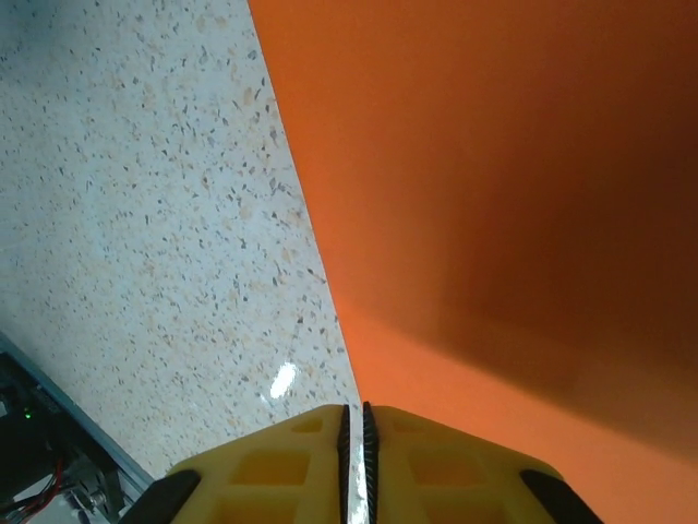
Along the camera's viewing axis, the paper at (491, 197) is 8.7 cm out.
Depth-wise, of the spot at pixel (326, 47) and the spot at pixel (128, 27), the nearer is the spot at pixel (326, 47).
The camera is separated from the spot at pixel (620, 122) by 7.1 cm.
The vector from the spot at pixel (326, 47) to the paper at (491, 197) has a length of 5.1 cm.
